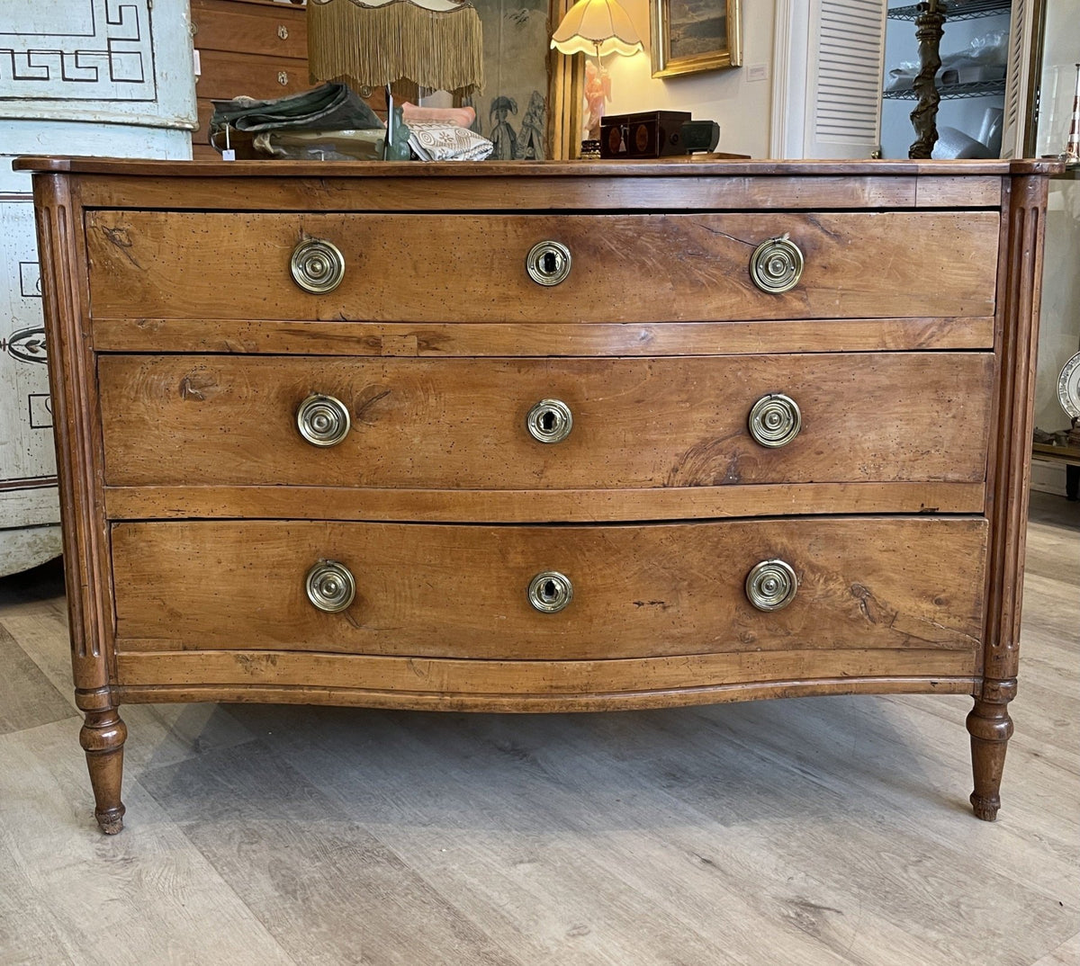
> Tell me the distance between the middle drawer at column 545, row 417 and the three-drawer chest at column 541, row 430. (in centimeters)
1.5 centimeters
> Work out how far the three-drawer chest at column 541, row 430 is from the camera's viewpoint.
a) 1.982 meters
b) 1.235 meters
a
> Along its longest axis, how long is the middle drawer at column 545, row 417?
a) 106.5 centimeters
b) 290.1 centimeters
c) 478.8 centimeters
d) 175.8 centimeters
a
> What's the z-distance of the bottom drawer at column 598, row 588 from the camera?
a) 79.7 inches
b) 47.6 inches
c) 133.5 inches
a
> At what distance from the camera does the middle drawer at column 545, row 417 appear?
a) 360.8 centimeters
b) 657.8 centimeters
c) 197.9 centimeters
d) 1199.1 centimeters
c
